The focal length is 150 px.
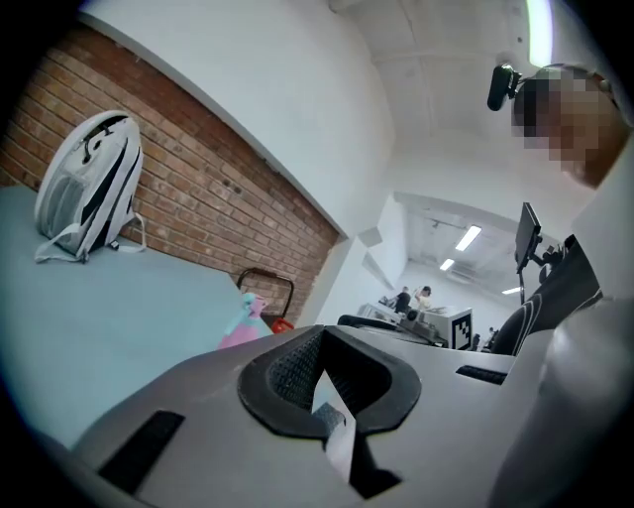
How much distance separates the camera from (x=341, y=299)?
1.68 metres

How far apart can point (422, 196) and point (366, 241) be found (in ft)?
2.58

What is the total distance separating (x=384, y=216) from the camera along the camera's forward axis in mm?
1505

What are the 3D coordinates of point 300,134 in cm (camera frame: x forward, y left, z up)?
(73.1, 11.0, 68.7)

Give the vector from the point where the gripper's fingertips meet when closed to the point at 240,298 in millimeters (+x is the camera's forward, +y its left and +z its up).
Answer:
(510, 370, -153)

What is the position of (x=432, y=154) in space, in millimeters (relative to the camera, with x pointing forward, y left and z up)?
(1356, -1360, 1192)

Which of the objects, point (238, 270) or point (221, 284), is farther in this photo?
point (238, 270)

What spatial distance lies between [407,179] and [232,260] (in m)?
1.87

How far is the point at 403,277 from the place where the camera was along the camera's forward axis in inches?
221.03

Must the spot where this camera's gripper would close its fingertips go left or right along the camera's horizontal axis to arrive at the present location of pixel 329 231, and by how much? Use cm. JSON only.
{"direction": "right", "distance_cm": 8.8}

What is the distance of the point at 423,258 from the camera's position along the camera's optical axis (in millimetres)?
5171

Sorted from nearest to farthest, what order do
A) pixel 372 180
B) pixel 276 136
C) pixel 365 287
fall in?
pixel 276 136 → pixel 372 180 → pixel 365 287

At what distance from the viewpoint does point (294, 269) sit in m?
1.26

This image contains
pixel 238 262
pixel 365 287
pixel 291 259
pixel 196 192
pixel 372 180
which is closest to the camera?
pixel 196 192

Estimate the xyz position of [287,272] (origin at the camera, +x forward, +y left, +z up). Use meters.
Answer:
(1.212, 0.263, -0.160)

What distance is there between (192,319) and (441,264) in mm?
6464

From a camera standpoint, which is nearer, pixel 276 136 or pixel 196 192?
pixel 196 192

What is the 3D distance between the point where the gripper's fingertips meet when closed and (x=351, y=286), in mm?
1735

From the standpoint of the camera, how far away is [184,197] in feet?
1.76

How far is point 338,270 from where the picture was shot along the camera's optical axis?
1.48m

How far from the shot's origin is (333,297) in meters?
1.52

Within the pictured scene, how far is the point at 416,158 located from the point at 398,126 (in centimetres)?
59.2

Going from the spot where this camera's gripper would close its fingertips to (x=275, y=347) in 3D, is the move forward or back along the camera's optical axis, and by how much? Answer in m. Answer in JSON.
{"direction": "back", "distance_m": 0.040}

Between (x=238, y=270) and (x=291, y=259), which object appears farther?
(x=291, y=259)

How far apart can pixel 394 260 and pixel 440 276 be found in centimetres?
318.1

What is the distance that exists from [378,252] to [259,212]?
2.02m

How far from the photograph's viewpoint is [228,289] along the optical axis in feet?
2.10
